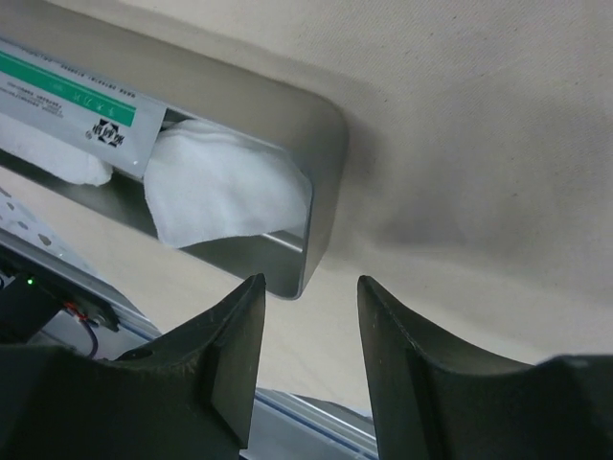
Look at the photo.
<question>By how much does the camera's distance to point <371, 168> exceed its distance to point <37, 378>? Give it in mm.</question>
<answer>~103 mm.</answer>
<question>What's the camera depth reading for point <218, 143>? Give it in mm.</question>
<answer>~139 mm.</answer>
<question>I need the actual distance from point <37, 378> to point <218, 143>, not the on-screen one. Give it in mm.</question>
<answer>~117 mm.</answer>
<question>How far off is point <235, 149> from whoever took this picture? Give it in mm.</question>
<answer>~138 mm.</answer>
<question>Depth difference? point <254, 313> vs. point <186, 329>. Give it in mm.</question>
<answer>~31 mm.</answer>
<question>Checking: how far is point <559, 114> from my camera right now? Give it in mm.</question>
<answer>~99 mm.</answer>
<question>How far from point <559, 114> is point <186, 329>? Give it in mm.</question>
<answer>~111 mm.</answer>
